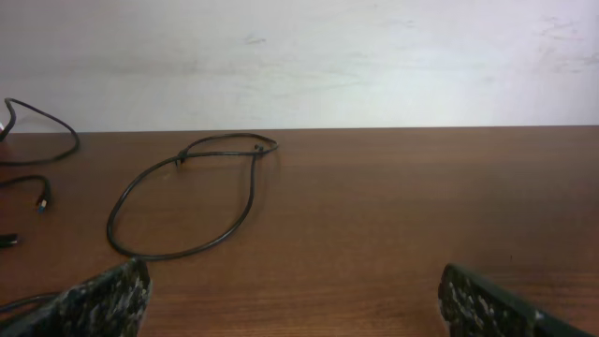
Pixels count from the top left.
From this vantage point, how far off is point (484,317)? -> 0.076 m.
the depth at the pale wall at (375,56)? -> 0.563 m.
Tell me the distance from the viewpoint to point (498,221). -> 0.377 m.
what's the real distance the pale wall at (375,56) to point (196,15) -> 0.327 m.
